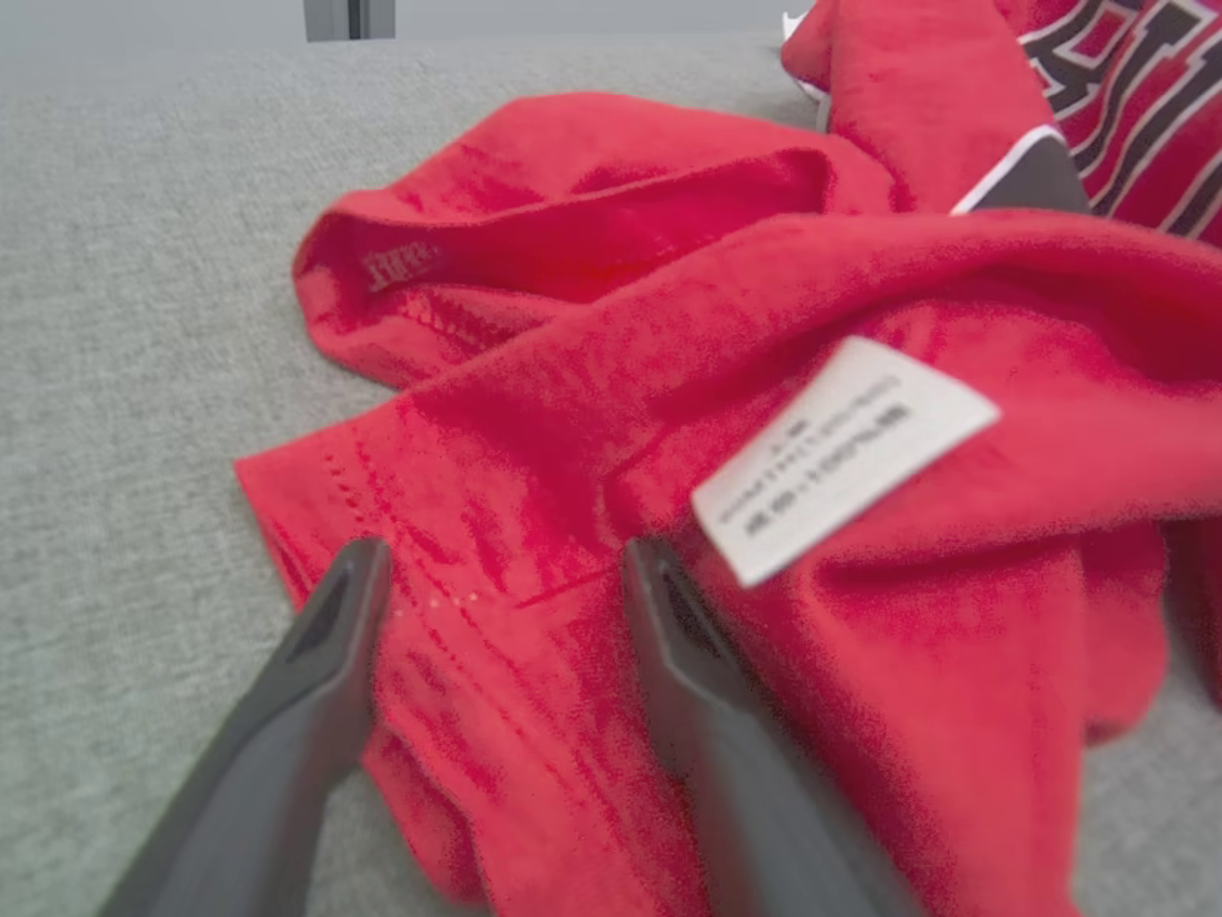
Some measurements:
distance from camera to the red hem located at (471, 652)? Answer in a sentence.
From where the picture was taken, the red hem located at (471, 652) is about 9.5 cm away.
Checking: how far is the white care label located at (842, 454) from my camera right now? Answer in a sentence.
Along the camera's viewing axis, the white care label located at (842, 454) is 7.9 cm out.
